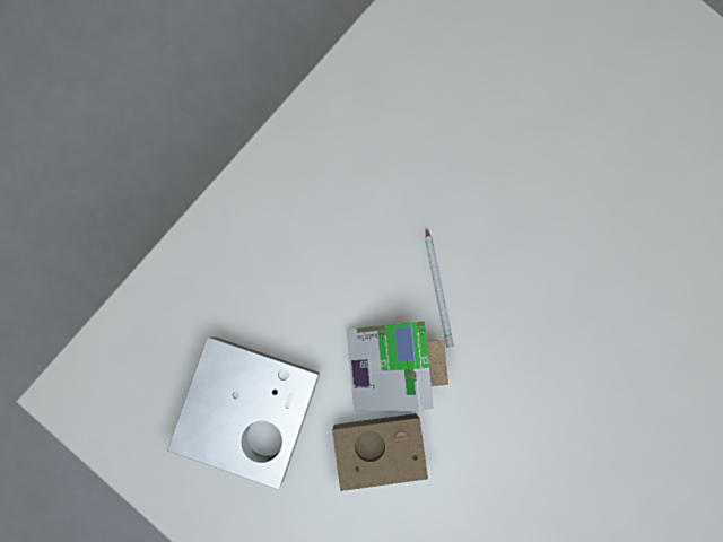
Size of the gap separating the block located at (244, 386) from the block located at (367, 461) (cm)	3.4
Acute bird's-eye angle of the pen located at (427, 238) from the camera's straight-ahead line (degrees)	12
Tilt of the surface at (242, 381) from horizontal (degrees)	0
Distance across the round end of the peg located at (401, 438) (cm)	1.4
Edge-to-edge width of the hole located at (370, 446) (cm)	3.3
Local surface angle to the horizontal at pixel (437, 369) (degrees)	0
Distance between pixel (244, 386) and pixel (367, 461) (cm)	15.8
